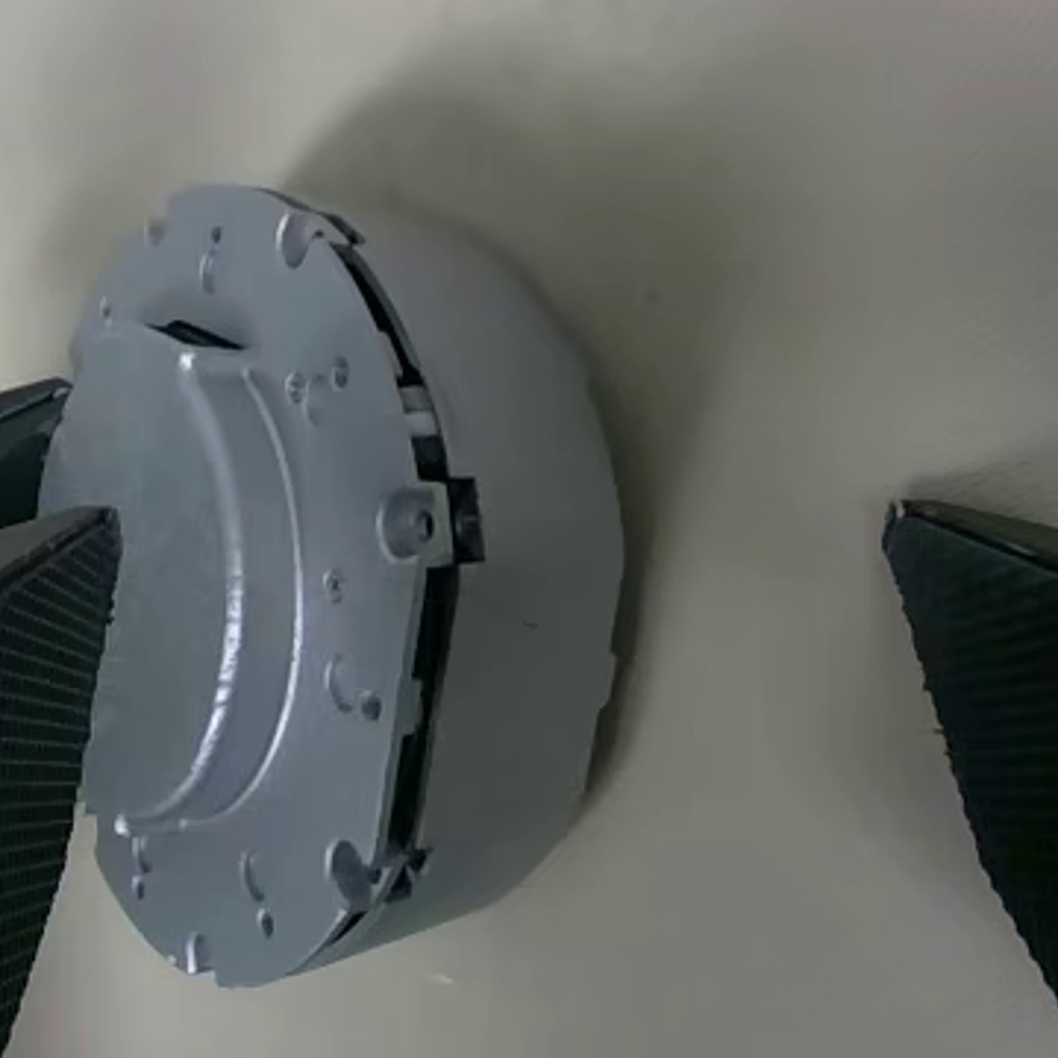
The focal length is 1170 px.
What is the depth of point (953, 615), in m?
0.086
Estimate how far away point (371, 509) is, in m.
0.102
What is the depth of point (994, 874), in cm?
8.5
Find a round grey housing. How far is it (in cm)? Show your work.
Location: (330, 415)
Endpoints: (285, 197), (391, 936)
Apparent size = √((391 − 285)² + (936 − 197)²) = 747 px
Physical size ≈ 7.2 cm
Depth = focal length × physical size ÷ apparent size = 1170 × 7.2 ÷ 747 = 11.3 cm
